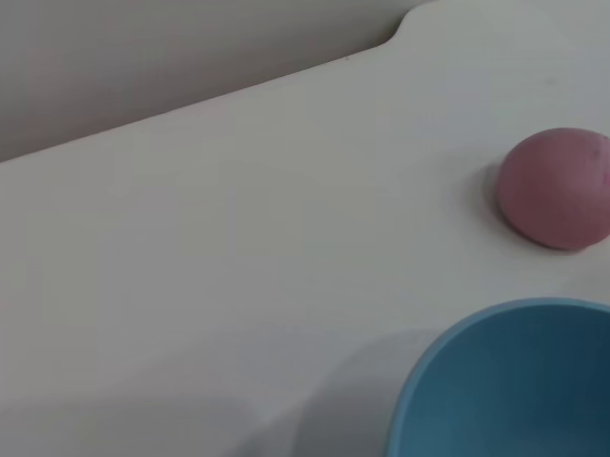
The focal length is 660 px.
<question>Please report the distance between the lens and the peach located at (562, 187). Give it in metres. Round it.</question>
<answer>0.32</answer>
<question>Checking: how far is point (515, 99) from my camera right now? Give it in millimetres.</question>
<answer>426</answer>
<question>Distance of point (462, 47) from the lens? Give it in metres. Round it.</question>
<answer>0.45</answer>
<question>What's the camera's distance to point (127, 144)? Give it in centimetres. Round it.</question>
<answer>34</answer>
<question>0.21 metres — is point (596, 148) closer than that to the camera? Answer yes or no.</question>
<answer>No.</answer>
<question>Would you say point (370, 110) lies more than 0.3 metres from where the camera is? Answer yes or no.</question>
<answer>Yes.</answer>
